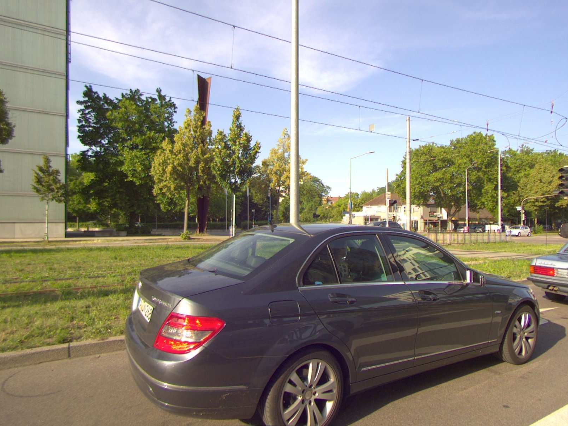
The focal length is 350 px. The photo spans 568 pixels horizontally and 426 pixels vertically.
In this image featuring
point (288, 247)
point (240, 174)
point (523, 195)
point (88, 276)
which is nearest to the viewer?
point (288, 247)

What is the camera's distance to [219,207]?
68970 millimetres

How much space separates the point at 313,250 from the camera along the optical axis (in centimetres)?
260

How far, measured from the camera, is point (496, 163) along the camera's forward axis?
176ft

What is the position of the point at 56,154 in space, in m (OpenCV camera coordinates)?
(-20.83, -5.12, 31.13)

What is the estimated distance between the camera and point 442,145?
195 ft

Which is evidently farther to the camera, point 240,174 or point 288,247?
point 240,174

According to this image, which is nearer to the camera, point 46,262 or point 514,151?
point 46,262

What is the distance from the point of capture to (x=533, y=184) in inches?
2239

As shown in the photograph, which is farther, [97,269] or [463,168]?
[463,168]

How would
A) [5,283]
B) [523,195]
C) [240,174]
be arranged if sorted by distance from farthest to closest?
1. [523,195]
2. [240,174]
3. [5,283]

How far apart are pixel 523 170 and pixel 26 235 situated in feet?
260

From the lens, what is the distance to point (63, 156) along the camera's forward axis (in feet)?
103

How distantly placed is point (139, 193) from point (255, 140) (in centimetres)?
2648

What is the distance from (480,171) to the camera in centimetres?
5949

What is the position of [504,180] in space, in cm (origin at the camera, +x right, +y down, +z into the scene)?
(4300, -611, 7051)

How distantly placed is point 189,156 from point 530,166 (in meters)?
57.6

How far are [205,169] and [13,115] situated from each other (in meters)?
17.6

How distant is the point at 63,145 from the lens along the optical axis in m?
31.4

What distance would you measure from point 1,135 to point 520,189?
6787cm

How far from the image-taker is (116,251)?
1360 centimetres

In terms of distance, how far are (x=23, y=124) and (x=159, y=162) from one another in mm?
13464

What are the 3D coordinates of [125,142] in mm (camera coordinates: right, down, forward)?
(-16036, -6875, 34655)
